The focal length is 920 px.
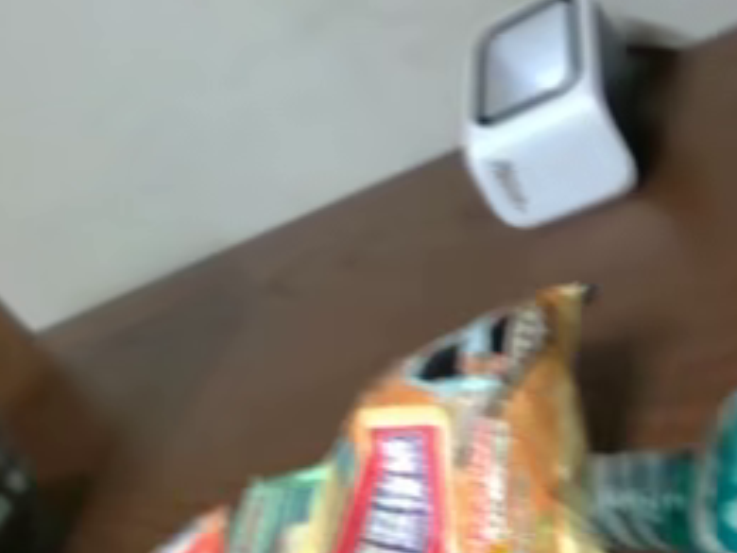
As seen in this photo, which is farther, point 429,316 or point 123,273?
point 123,273

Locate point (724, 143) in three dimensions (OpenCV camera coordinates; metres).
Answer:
(0.187, -0.071, 0.486)

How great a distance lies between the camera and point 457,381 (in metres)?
0.359

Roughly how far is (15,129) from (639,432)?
72.1cm

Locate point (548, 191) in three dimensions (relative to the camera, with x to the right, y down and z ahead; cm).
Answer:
(10.1, -4.8, 51.7)

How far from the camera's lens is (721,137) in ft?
1.601

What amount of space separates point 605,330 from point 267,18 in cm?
39.3

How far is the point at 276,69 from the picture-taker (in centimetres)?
72.5

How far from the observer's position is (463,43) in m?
0.647

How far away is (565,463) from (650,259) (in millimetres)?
151

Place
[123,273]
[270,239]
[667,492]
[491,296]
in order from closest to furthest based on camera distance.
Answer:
[667,492], [491,296], [270,239], [123,273]

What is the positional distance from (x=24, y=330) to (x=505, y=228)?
75.3 cm

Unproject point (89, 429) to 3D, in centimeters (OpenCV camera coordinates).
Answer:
(-22.7, 12.4, 74.9)

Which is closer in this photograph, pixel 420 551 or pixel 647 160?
pixel 420 551

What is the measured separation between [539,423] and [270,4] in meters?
0.454

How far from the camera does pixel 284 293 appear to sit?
705mm

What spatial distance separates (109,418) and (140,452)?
100 millimetres

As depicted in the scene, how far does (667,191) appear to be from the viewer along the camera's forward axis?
0.484 meters

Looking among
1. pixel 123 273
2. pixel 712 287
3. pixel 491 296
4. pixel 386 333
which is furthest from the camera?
pixel 123 273

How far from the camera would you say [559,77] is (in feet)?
1.649

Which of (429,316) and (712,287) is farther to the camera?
(429,316)

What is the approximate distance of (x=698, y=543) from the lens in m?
0.268

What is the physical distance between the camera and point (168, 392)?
2.308 ft
